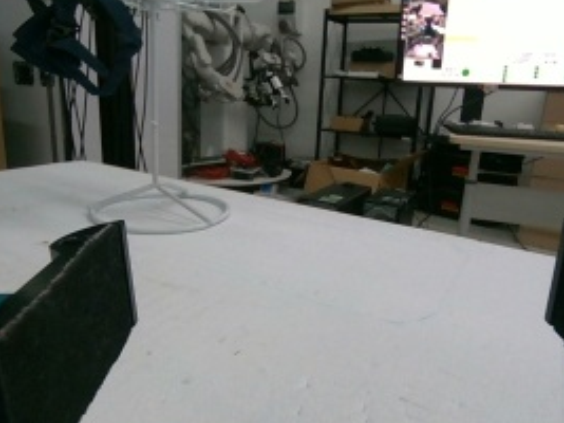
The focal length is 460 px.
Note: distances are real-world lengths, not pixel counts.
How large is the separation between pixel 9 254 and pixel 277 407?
257mm

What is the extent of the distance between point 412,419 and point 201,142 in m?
3.110

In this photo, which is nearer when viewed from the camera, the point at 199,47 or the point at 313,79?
the point at 199,47

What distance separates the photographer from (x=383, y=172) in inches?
101.68

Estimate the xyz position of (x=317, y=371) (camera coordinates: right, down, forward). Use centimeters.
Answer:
(1.8, 7.8, 22.4)

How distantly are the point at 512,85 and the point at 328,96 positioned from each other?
1968 millimetres

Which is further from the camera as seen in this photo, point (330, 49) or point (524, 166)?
point (330, 49)

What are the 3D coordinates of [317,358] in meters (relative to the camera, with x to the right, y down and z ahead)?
(0.019, 0.075, 0.234)

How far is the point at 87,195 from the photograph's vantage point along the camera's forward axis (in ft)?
1.712

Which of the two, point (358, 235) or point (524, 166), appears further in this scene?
point (524, 166)

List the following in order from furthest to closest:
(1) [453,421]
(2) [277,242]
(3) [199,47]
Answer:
1. (3) [199,47]
2. (2) [277,242]
3. (1) [453,421]

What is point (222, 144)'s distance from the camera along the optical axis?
318.2 cm

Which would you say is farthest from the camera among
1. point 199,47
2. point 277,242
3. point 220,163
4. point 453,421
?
point 220,163

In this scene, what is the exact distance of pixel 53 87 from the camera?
78.07 inches

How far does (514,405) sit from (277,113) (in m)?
3.444

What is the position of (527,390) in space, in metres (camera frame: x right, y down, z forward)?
(0.118, 0.086, 0.215)

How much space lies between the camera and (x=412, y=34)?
1.650 m

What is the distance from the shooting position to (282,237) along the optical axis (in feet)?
1.352

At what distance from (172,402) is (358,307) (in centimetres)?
13.5

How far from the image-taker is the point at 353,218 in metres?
0.479

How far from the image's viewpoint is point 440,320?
278 mm

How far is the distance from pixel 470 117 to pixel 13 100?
6.437ft

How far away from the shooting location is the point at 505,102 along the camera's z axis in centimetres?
278.4
